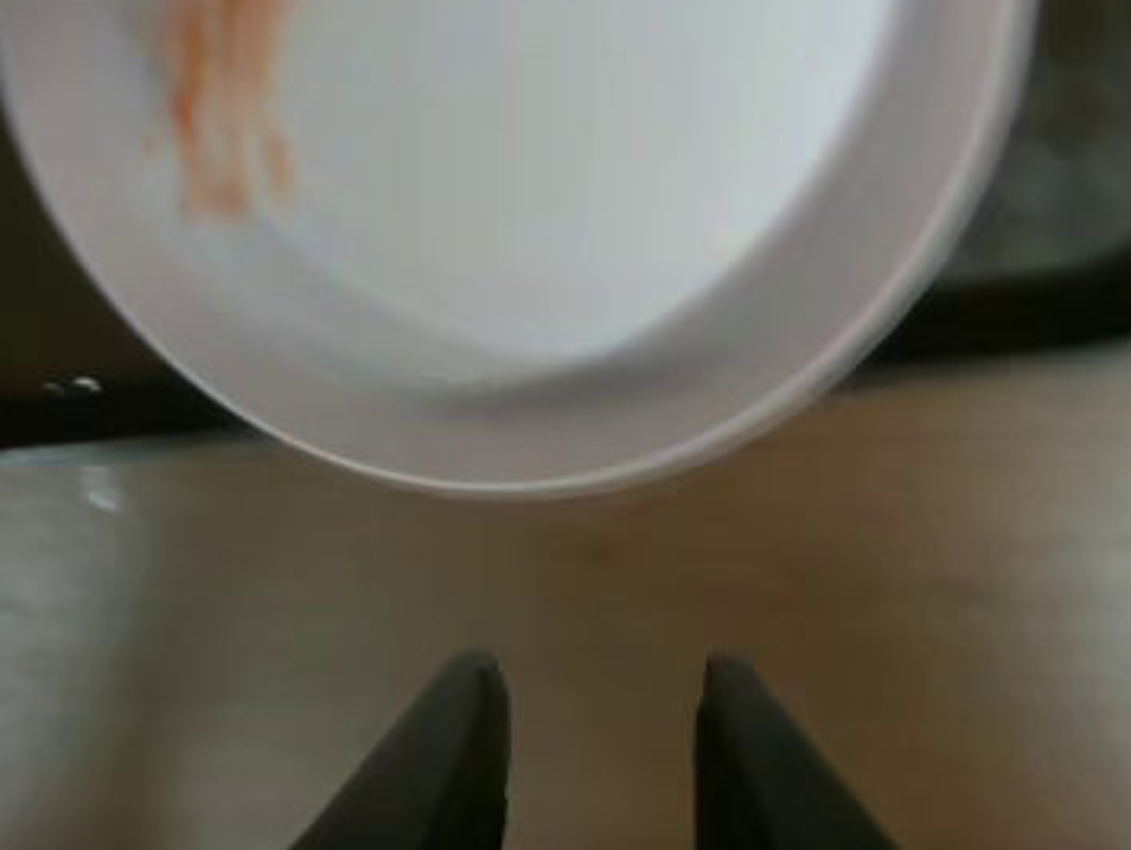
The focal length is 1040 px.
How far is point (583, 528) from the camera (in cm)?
24.1
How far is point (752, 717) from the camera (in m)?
0.078
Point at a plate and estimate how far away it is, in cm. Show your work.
Location: (512, 43)
Endpoints: (14, 123), (1007, 123)
Span in pixels = 1007 - 14 = 993 px
Actual span ≈ 21.3 cm
Distance = focal length × actual span / span in pixels = 1040 × 21.3 / 993 = 22.3 cm
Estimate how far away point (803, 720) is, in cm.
24.6
